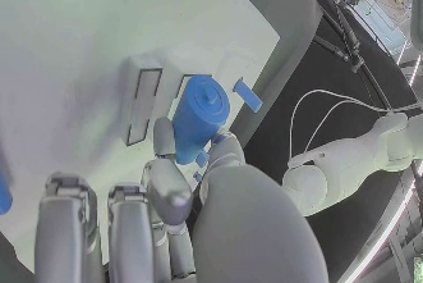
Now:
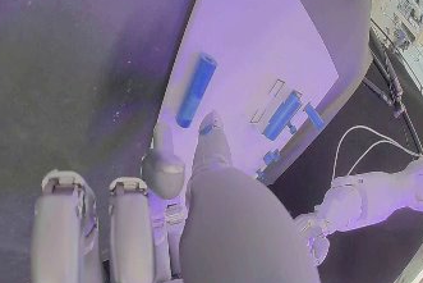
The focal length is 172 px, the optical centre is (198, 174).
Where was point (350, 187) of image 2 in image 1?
[311, 166]
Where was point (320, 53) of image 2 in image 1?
[236, 7]
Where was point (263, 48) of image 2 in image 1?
[89, 30]
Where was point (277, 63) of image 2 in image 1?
[143, 41]
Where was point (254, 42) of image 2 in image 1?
[60, 33]
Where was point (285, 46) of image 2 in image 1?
[146, 9]
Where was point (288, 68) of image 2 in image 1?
[173, 42]
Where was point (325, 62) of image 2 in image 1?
[251, 20]
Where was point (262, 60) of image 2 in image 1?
[101, 51]
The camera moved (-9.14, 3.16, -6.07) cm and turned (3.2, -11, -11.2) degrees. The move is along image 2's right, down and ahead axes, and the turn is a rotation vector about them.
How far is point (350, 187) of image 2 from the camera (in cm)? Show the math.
Same point in image 1: (311, 166)
Lens distortion: too large to triangulate
Depth by eye ~ 33.2 cm
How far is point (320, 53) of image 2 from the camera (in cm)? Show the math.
Same point in image 1: (236, 7)
Lens distortion: too large to triangulate
Depth by eye ~ 18.9 cm
